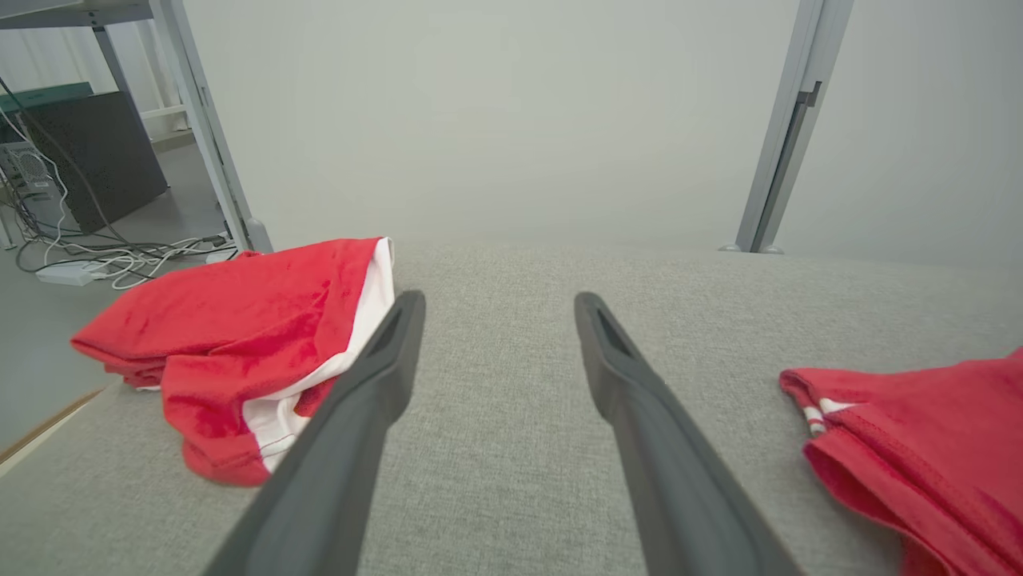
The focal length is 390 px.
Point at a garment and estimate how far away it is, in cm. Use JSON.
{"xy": [236, 334], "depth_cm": 24.8}
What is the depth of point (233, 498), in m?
0.188
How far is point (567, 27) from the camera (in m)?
0.553
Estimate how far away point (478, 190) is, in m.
0.702
